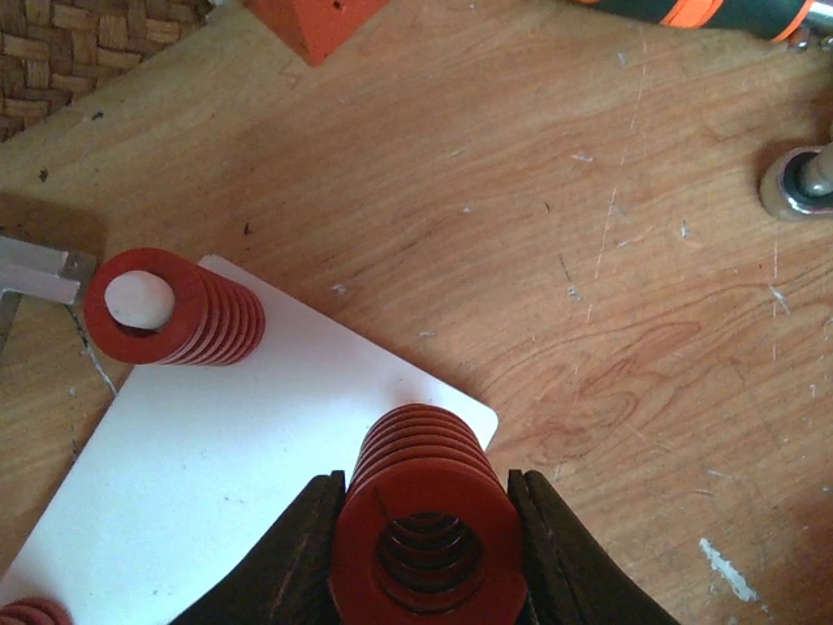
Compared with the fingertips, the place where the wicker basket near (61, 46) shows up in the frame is higher.
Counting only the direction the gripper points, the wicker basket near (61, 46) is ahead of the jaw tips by 0.118 metres.
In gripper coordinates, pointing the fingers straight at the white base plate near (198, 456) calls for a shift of 0.079 metres left and 0.045 metres down.
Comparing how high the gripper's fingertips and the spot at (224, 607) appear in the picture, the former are higher.
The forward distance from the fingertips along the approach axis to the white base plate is 0.062 metres.
